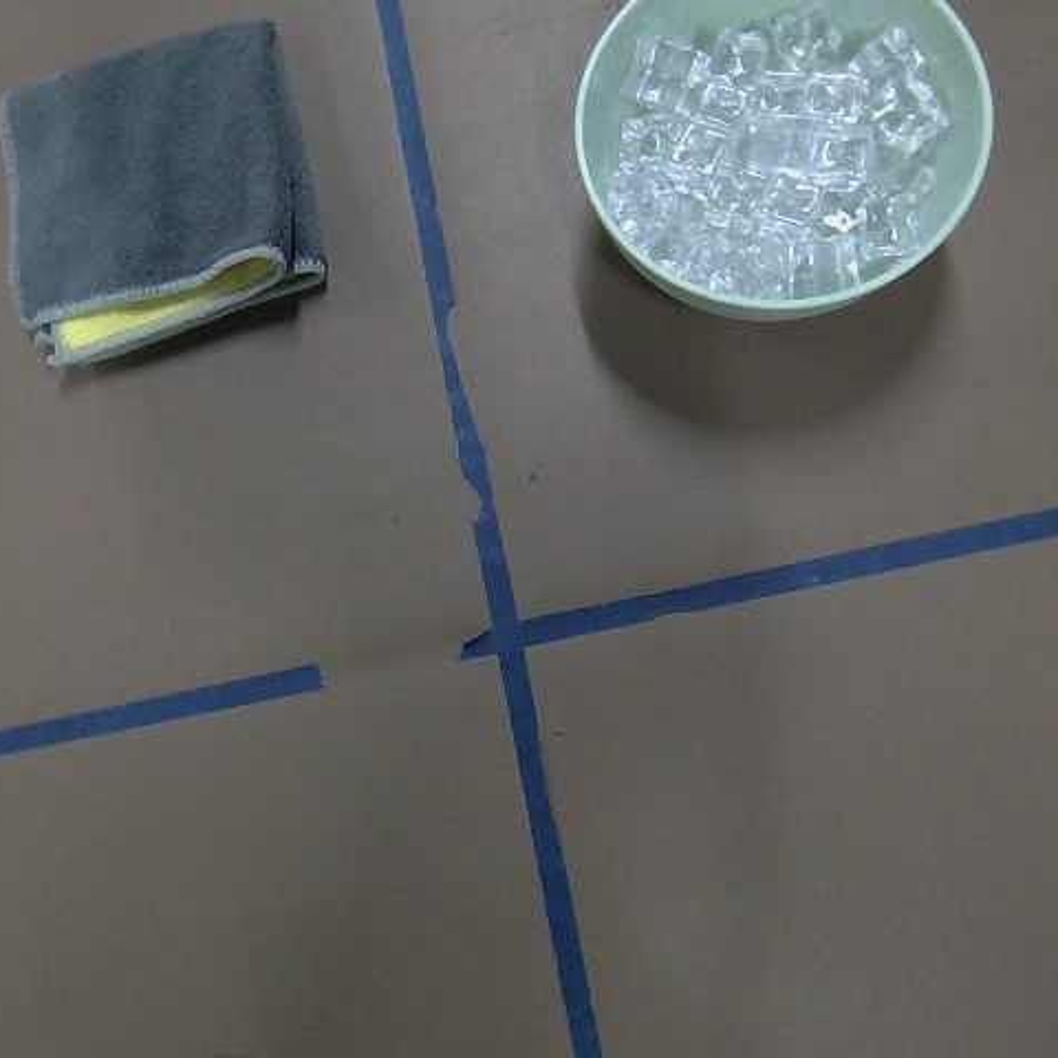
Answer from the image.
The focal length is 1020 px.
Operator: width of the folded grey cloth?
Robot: About 12.7 centimeters.
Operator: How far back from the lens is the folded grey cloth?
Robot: About 41.1 centimeters.
